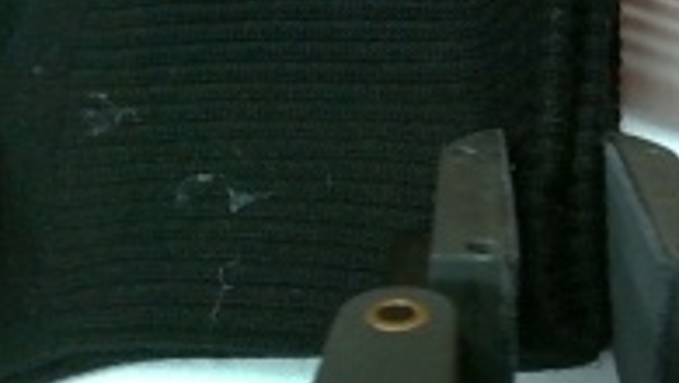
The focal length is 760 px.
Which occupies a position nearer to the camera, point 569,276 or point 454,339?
point 454,339

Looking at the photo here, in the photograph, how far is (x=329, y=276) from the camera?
9.9 centimetres

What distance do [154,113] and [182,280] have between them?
2.8 cm

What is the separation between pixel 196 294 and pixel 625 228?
2.24 inches

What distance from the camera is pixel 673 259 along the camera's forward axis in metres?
0.065

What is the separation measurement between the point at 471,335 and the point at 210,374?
4.8 centimetres

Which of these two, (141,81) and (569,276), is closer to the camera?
(569,276)

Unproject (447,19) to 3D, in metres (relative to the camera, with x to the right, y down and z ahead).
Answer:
(0.015, -0.025, 0.106)

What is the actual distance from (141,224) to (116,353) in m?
0.018

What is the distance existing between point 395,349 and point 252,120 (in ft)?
0.185

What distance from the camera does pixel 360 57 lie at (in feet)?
0.357

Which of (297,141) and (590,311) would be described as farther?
(297,141)

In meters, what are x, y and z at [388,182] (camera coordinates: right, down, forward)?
(0.007, -0.001, 0.101)

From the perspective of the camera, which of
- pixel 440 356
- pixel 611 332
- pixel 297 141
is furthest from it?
pixel 297 141

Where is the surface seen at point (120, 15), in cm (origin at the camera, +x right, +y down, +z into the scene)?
(-3.5, -2.9, 13.0)

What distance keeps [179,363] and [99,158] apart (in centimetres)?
3.4

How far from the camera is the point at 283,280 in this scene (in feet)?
0.333

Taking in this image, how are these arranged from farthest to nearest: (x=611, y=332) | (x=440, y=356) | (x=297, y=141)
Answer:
1. (x=297, y=141)
2. (x=611, y=332)
3. (x=440, y=356)

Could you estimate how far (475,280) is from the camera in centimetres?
7.0

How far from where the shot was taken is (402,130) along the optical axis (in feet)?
0.337

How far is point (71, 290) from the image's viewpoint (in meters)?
0.116

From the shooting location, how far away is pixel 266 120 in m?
0.111

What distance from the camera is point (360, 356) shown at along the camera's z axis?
0.063m
